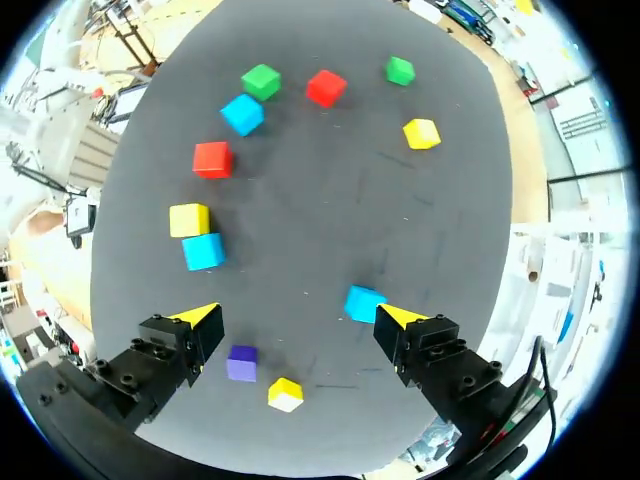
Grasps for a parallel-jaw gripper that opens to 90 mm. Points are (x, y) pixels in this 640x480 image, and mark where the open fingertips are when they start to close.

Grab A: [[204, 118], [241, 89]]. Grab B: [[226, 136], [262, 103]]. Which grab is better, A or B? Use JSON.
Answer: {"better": "B", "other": "misses"}

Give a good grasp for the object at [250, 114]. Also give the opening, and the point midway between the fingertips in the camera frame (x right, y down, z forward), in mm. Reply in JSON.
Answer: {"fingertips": [[225, 135], [263, 105]], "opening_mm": 56, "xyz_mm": [-69, -125, 202]}

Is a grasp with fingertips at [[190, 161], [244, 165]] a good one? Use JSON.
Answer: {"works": true}

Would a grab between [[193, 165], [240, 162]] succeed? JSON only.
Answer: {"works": true}

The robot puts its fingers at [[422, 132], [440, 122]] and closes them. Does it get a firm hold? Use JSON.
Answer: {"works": false, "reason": "finger_hits_object"}

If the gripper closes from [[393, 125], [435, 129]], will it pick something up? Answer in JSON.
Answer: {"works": true}

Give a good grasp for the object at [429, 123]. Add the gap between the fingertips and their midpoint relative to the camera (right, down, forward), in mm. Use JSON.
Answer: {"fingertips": [[411, 114], [416, 158]], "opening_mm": 66, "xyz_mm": [138, -126, 226]}

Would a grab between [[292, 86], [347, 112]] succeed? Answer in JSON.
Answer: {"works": true}

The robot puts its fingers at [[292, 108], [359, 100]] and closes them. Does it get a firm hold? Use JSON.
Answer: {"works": false, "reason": "slips"}

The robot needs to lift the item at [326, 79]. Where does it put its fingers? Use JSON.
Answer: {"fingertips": [[306, 82], [344, 104]]}

